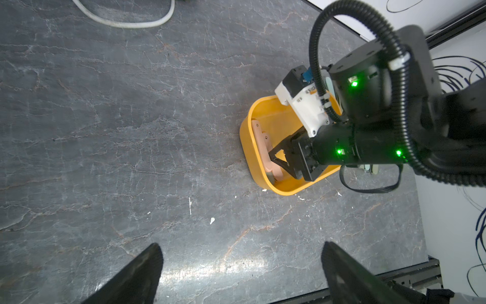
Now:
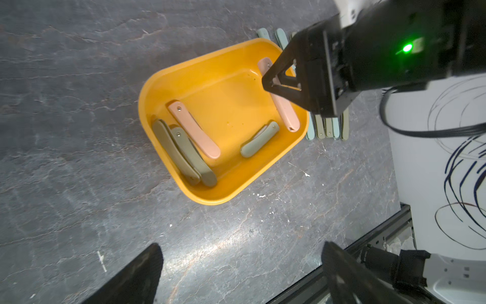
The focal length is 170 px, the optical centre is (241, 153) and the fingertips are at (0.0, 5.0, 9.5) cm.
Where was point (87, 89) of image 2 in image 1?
[205, 91]
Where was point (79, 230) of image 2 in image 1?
[182, 178]
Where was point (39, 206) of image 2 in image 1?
[166, 154]
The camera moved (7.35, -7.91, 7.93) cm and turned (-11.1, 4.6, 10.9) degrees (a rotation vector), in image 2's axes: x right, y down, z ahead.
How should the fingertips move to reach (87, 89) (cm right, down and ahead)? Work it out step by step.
Same point in image 1: (205, 91)
Lens distortion: small
With the camera's turn undone = (205, 91) rotated by (11.1, -4.6, -10.9) degrees = (170, 59)
Parallax in x = 170 - 87 = 83 px
Pixels from centre = 170 - 241 = -71 px
Depth = (focal length * move right - pixels from centre * move ahead) / parallax = (170 * 7.35 - (-71) * 7.93) / 83 = (1249.5 - (-563.03)) / 83 = 1812.53 / 83 = 21.8 cm
Right of the camera ≈ -19.8 cm
Down from the camera ≈ -7.7 cm
From the fingertips = (right, down, depth) - fingertips = (-19.8, -7.7, 21.8) - (0.0, 5.0, 9.5) = (-19.8, -12.7, 12.3) cm
Between the fingers? no
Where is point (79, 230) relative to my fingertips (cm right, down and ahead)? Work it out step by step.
Same point in image 1: (182, 178)
Lens distortion: small
With the camera's turn undone = (182, 178) rotated by (11.1, -4.6, -10.9) degrees = (170, 157)
Parallax in x = 170 - 79 = 91 px
Pixels from centre = 170 - 241 = -71 px
Depth = (focal length * move right - pixels from centre * move ahead) / parallax = (170 * 7.35 - (-71) * 7.93) / 91 = (1249.5 - (-563.03)) / 91 = 1812.53 / 91 = 19.9 cm
Right of the camera ≈ -19.0 cm
Down from the camera ≈ 8.4 cm
From the fingertips = (right, down, depth) - fingertips = (-19.0, 8.4, 19.9) - (0.0, 5.0, 9.5) = (-19.0, 3.4, 10.4) cm
Between the fingers? no
